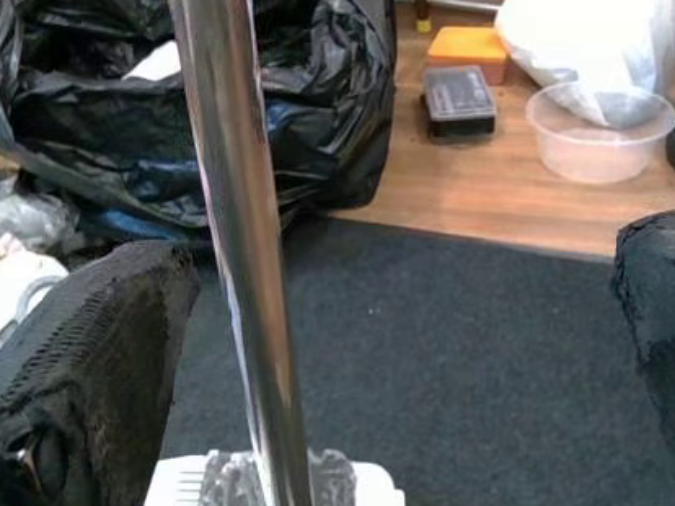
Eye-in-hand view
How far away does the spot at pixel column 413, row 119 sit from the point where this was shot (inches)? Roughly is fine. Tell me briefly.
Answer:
37 inches or so.
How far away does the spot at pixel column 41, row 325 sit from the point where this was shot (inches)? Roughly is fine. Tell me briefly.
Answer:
3 inches or so.
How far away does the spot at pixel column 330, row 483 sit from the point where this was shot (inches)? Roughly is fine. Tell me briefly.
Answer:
16 inches or so.
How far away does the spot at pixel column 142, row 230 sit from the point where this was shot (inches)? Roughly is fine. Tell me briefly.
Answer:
26 inches or so.
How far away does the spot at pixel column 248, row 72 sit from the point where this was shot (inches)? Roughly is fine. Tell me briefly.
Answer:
4 inches or so.
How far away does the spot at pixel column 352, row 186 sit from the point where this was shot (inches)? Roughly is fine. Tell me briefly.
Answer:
29 inches or so.
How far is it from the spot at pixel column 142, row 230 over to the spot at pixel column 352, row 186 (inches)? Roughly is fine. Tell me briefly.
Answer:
About 9 inches.
